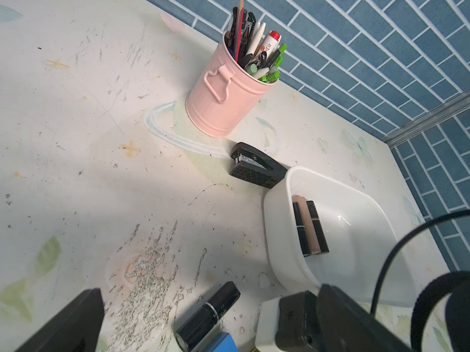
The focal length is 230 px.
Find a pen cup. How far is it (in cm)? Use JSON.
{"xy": [224, 95], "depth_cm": 30.8}
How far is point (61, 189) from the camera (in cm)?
22.7
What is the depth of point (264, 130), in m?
0.452
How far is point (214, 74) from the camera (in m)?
0.300
